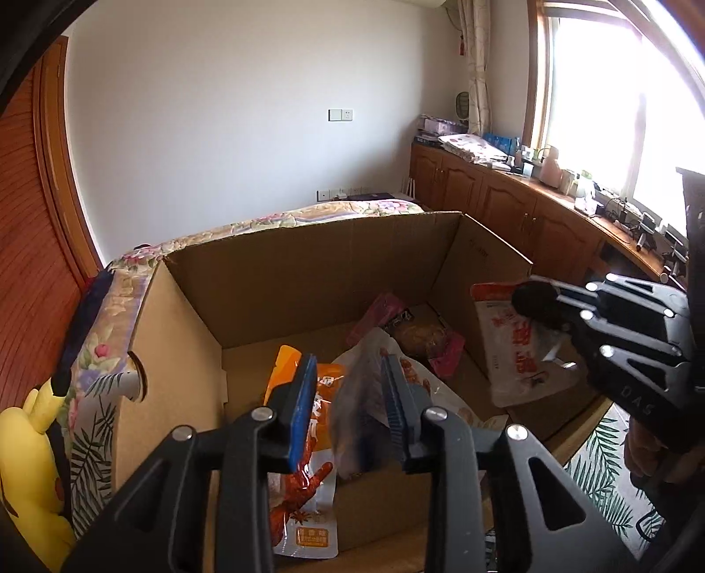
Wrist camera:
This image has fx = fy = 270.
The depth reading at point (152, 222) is 1.5 m.
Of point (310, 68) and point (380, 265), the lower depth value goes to point (380, 265).
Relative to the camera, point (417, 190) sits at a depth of 2.0 m.
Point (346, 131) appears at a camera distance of 1.6 m.
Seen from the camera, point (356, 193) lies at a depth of 2.0 m.
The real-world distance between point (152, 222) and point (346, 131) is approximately 1.5 m.
